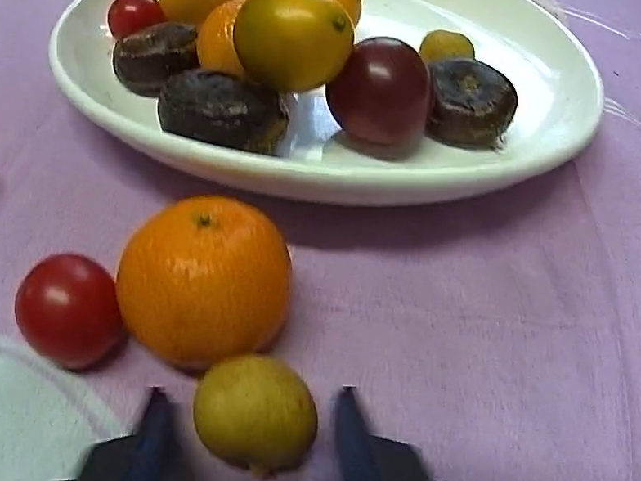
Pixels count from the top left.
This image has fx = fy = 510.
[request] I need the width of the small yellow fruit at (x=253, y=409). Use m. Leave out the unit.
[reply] 0.029
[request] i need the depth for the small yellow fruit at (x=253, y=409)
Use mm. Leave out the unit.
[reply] 107
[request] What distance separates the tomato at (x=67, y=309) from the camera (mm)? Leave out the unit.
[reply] 123
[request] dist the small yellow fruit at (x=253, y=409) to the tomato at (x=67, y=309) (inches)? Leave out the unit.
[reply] 2.1
